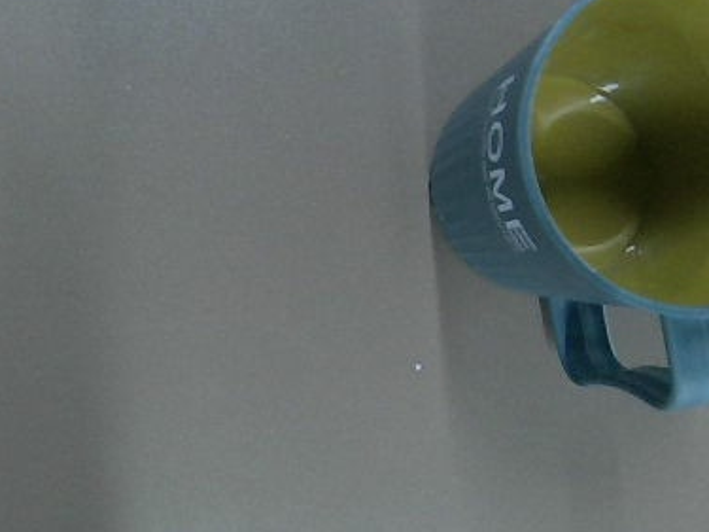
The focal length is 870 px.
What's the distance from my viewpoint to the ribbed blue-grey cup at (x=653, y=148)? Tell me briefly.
It's 30.4 cm away.
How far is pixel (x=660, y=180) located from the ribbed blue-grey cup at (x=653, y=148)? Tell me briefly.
Just about 1.1 cm.
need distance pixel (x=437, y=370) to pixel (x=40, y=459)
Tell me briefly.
Roughly 13.7 cm.
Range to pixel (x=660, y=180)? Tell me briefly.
It's 30.3 cm away.
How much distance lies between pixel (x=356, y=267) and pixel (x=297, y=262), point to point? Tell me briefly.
It's about 2.0 cm.
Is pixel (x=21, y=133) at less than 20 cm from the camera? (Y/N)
N
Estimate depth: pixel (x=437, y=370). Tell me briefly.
Estimated at 30.3 cm.
